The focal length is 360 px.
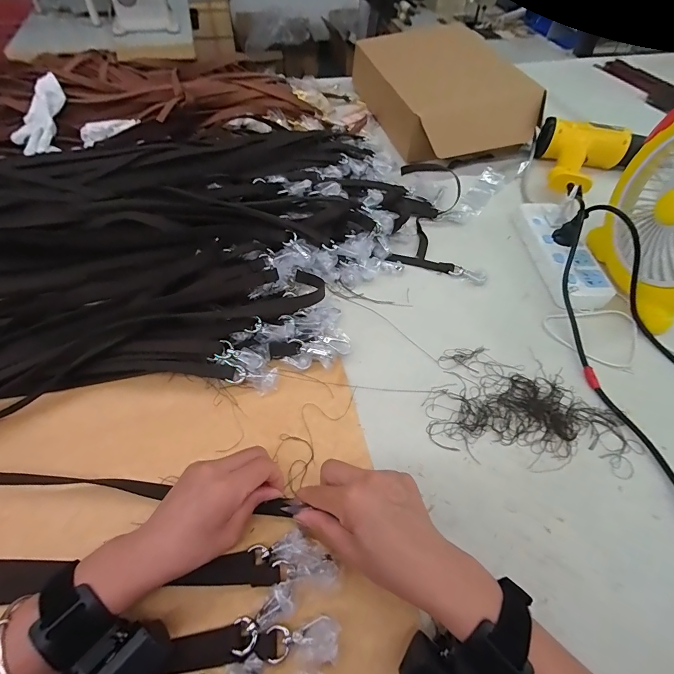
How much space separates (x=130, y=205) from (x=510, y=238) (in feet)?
1.893

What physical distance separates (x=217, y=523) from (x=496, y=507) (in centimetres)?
25.7

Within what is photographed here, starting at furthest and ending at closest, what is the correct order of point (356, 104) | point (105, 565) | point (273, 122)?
1. point (356, 104)
2. point (273, 122)
3. point (105, 565)

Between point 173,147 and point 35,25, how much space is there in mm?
1091

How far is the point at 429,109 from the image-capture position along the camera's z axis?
24.87 inches

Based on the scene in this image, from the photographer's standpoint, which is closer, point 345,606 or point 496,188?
point 345,606

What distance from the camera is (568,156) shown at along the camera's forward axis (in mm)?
654

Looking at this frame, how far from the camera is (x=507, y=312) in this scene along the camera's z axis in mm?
489

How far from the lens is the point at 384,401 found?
0.406 m

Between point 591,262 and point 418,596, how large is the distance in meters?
0.502

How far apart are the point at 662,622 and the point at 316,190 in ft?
1.984

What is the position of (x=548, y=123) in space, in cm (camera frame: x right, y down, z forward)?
(40.6, -41.0, 68.8)

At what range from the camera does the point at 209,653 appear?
27.1 centimetres

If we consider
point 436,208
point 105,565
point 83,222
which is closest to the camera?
point 105,565

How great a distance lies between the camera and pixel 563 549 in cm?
32.7

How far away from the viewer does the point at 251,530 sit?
1.079 feet

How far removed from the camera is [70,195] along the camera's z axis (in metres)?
0.553

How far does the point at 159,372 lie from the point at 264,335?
0.426 feet

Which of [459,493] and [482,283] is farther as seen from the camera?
[482,283]

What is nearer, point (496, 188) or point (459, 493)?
point (459, 493)

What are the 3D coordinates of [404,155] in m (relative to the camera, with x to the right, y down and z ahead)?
(0.130, -0.349, 0.688)

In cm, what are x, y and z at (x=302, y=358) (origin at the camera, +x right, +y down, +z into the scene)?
(-4.1, 2.6, 41.9)

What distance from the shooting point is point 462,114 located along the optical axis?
643 millimetres
